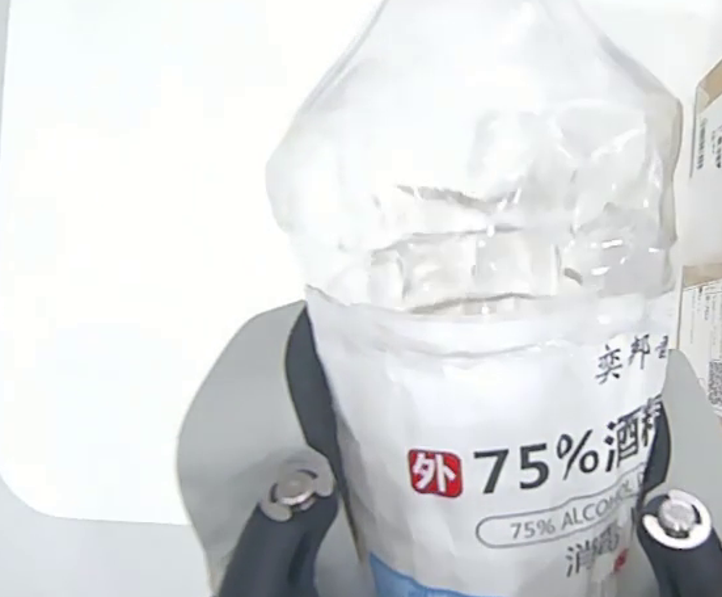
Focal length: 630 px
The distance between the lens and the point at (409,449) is 0.090 m.
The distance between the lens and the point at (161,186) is 0.447 m.
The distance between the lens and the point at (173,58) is 0.448 m.
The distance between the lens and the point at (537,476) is 0.086 m.
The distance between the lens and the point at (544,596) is 0.094 m.
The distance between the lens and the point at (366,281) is 0.086 m.
